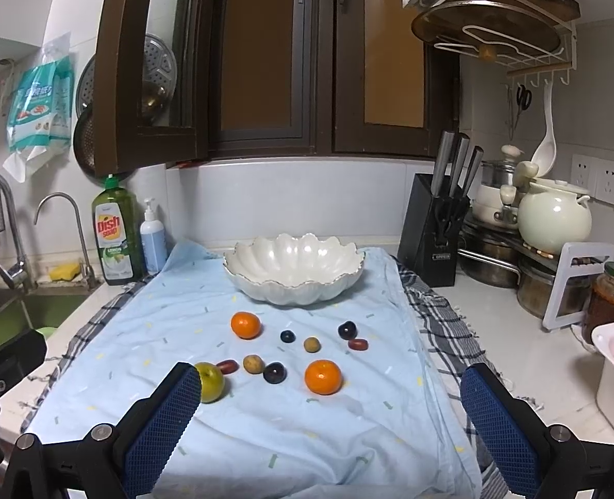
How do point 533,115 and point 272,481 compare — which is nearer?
point 272,481

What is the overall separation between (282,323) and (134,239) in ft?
1.390

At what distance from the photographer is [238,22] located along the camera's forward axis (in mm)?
731

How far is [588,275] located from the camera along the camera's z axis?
41.1 cm

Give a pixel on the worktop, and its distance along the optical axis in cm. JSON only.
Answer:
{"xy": [522, 358], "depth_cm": 38.4}

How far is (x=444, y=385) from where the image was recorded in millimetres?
339

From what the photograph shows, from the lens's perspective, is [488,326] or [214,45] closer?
[488,326]

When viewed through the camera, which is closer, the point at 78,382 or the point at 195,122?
the point at 78,382

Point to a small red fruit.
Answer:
(227, 366)

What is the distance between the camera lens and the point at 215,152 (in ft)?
2.731

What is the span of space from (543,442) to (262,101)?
911 millimetres

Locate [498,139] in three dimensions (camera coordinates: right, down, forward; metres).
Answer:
(0.492, -0.299, 0.690)

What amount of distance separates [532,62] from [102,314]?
3.414 feet

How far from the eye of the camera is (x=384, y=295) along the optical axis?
600 millimetres

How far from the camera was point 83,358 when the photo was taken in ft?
1.285

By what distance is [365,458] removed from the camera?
0.242 metres

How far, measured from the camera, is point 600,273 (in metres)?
0.404

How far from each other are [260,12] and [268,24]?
0.168 feet

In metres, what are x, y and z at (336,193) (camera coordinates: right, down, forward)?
(0.070, -0.136, 0.756)

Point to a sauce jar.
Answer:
[612,302]
